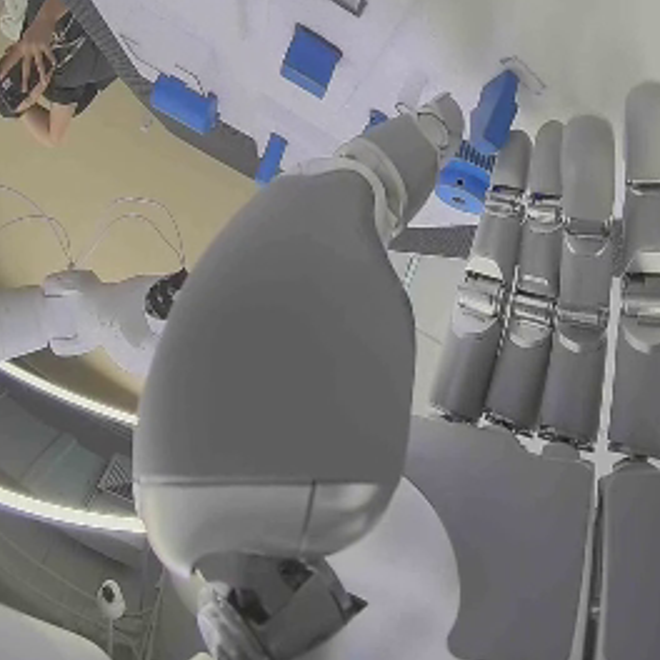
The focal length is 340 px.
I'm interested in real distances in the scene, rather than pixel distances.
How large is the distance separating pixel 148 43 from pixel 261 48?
0.088 metres

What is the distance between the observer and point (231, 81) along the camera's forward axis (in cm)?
22.5

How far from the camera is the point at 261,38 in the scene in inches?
5.95

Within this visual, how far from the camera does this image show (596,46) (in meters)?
0.065

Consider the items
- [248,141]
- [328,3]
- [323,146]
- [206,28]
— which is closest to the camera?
[328,3]

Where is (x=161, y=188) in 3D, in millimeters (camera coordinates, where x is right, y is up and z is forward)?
(-768, 450, 1393)

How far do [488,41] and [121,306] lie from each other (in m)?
0.446

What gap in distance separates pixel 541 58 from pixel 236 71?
197mm

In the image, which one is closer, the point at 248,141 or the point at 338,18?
the point at 338,18

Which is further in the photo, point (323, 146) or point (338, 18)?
point (323, 146)

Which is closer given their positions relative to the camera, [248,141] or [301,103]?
[301,103]

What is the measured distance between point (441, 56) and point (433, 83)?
1.9 centimetres

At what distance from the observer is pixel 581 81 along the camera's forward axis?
0.265ft

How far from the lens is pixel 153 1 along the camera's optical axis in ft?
0.483

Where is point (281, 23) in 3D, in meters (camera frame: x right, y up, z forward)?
(-0.026, 0.101, 0.120)

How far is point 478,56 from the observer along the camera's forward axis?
0.098 meters

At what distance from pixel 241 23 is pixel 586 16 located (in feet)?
0.501

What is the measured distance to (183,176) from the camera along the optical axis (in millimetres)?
1358

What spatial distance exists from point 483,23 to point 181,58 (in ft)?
0.627

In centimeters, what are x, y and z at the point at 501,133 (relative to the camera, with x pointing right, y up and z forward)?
(6.1, 5.5, 10.2)

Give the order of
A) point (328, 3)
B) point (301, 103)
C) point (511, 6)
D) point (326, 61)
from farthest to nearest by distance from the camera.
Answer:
1. point (301, 103)
2. point (326, 61)
3. point (328, 3)
4. point (511, 6)

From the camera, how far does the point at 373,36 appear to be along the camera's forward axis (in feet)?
0.341

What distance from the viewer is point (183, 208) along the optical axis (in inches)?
54.57
